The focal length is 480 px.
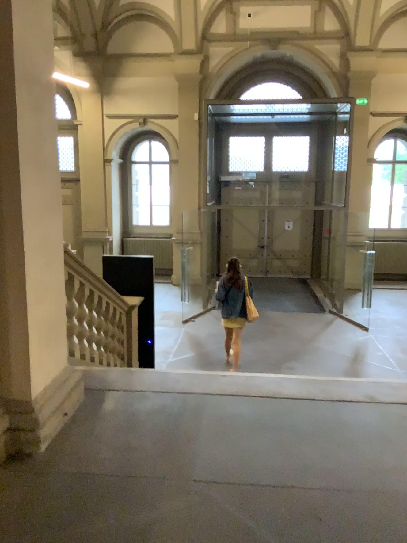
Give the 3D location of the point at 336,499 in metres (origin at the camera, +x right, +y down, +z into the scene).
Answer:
(0.63, 1.09, 2.32)

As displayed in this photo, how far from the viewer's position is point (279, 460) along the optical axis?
2.63m

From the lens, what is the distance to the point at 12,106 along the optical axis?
8.25 ft

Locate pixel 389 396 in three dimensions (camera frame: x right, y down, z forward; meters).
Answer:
(1.29, 0.87, 3.38)

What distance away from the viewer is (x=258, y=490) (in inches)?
93.8

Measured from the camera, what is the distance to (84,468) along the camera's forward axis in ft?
8.38

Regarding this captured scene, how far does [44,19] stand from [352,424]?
2.94 m

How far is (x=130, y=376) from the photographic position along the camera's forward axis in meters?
3.75

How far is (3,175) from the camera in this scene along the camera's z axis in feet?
8.41

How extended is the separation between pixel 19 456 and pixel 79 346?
80.3 inches

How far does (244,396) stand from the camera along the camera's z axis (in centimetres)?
341

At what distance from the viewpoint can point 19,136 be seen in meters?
2.57

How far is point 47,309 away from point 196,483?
1.32 meters

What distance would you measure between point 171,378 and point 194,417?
2.13 ft

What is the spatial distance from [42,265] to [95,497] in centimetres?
129

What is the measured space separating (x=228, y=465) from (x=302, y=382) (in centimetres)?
120

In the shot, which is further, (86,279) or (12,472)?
(86,279)

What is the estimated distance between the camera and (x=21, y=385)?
2.68 metres

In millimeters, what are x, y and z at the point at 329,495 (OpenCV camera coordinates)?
(610, 1080, 2357)
